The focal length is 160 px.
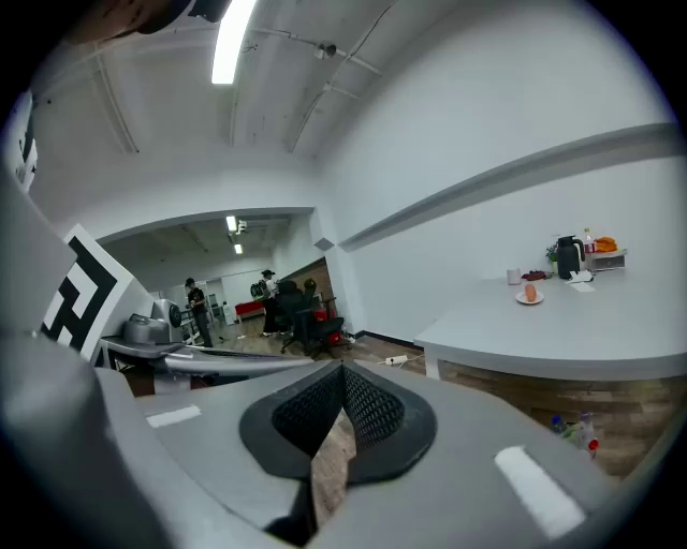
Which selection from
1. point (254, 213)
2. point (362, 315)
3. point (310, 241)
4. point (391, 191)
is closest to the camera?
point (391, 191)

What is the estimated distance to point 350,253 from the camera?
7.332ft

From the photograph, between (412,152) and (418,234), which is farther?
(418,234)

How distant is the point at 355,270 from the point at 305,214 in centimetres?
167.8

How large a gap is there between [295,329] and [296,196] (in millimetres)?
1707

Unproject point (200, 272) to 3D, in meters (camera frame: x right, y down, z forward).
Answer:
(-4.819, -0.107, 4.386)

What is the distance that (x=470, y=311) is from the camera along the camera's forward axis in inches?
22.87

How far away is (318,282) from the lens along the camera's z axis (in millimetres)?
3284

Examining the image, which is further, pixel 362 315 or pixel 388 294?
pixel 362 315

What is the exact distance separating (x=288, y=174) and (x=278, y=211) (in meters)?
0.556

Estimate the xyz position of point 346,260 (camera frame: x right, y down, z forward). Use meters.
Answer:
(0.028, -0.224, 2.254)

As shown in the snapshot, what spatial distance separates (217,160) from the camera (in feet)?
4.794

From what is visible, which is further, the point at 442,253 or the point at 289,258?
the point at 289,258

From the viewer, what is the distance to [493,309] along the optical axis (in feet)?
1.718

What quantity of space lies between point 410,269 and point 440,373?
3.830 feet

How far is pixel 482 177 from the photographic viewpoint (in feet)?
2.600

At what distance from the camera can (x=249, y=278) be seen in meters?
5.198

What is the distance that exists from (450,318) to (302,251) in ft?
10.827

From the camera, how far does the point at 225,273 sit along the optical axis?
15.814ft

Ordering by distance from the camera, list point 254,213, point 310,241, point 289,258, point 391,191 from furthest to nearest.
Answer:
point 289,258 > point 310,241 > point 254,213 > point 391,191

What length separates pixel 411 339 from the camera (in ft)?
5.433

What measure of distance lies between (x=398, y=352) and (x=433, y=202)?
1557mm

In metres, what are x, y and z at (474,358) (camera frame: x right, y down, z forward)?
(0.369, 0.234, 0.355)
